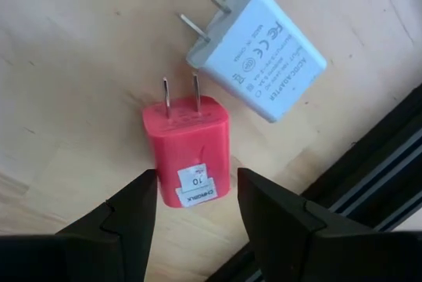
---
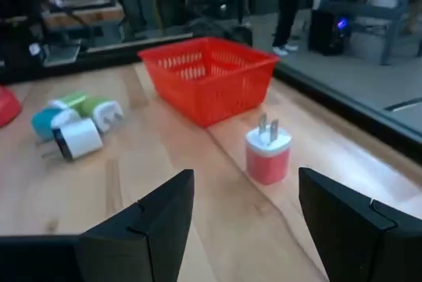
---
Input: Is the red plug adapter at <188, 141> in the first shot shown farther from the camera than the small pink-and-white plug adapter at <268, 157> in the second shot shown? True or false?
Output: false
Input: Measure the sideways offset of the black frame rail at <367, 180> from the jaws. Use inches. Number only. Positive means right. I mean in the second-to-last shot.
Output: +4.2
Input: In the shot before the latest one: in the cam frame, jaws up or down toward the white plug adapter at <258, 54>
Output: up
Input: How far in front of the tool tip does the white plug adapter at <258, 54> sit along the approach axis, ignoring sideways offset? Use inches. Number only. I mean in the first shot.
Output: 0.4
